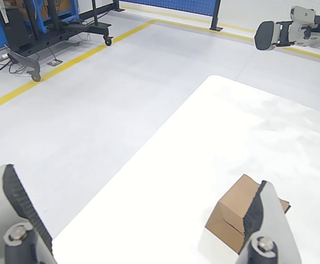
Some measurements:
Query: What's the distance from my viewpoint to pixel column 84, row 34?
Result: 9.3 feet.
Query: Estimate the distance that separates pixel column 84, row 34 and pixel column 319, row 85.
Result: 8.4 feet.
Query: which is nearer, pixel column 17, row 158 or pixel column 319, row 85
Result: Pixel column 17, row 158.
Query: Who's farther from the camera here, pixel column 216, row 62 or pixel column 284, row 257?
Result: Pixel column 216, row 62.
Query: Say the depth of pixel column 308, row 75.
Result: 7.9 feet.
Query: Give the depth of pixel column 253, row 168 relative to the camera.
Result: 1.6 feet.
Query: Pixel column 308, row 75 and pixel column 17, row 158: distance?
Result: 8.8 feet.
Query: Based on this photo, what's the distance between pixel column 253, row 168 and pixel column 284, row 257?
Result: 1.5 feet.
